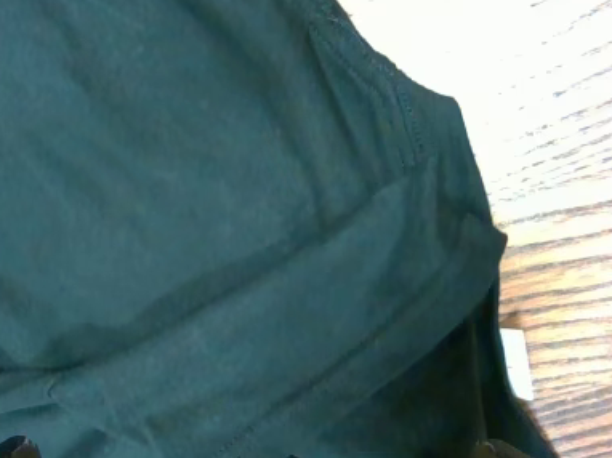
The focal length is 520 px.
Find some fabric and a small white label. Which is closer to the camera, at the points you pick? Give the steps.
Fabric: pixel (148, 231), depth ≈ 22.5 cm
Small white label: pixel (518, 362), depth ≈ 18.7 cm
Compare the depths: 18.7 < 22.5
Closer to the camera: small white label
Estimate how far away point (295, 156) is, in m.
0.201
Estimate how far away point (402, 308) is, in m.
0.195
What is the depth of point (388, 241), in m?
0.193
